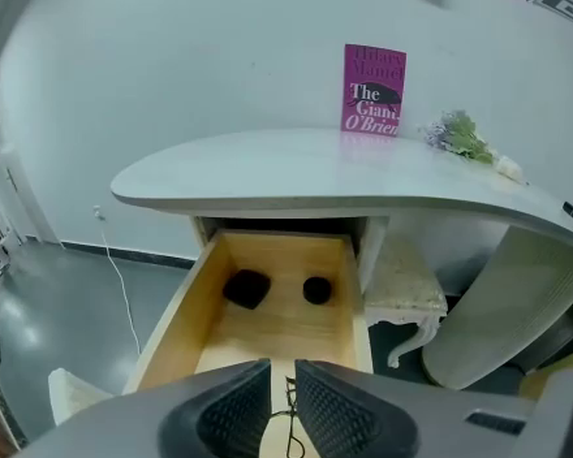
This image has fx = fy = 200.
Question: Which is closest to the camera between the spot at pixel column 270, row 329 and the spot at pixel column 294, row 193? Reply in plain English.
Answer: That would be the spot at pixel column 294, row 193.

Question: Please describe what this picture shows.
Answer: A gripper is positioned in front of an open drawer holding two dark objects, beneath a curved white tabletop on which a book and a bunch of flowers have been placed.

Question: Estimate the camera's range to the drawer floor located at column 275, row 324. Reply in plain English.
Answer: The camera is 27.7 centimetres from the drawer floor located at column 275, row 324.

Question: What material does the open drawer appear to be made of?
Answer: The open drawer appears to be made of light-coloured wood.

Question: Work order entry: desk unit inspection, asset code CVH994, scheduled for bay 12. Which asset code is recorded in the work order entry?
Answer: Asset code CVH994

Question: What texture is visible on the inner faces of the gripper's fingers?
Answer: The inner faces of the gripper's fingers have a ridged texture.

